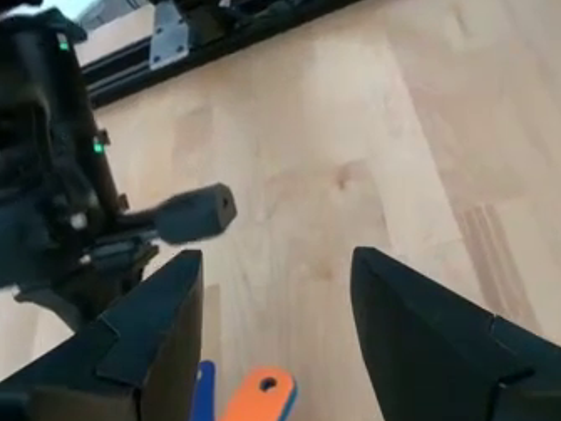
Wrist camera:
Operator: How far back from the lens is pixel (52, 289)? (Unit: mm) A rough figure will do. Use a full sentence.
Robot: Pixel (52, 289) appears at a camera distance of 269mm.
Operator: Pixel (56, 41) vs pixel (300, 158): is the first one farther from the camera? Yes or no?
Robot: No
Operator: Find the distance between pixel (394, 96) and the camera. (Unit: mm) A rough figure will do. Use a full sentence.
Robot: The range from the camera to pixel (394, 96) is 481mm.
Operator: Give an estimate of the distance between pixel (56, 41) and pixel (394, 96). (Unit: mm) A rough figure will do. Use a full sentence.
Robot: The vector from pixel (56, 41) to pixel (394, 96) has a length of 304mm.
